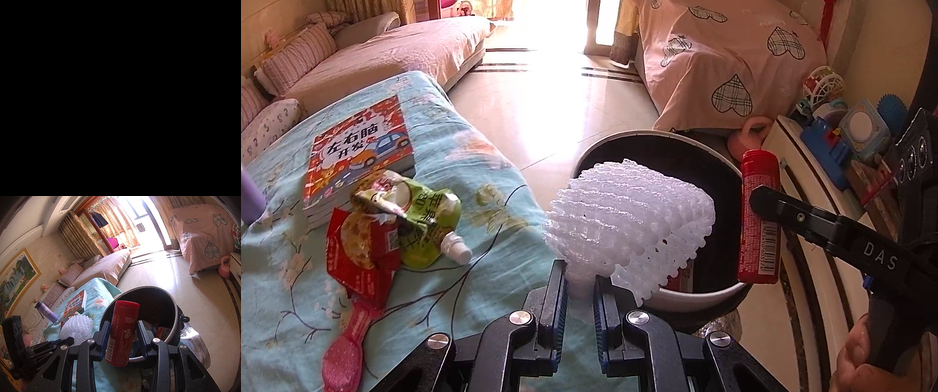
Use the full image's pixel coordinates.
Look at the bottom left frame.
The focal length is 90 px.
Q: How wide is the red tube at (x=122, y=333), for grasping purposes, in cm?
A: about 3 centimeters
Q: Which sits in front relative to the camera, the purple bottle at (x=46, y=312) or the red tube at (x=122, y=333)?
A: the red tube
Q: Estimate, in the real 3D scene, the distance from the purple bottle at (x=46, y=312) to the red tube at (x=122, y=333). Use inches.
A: about 24 inches
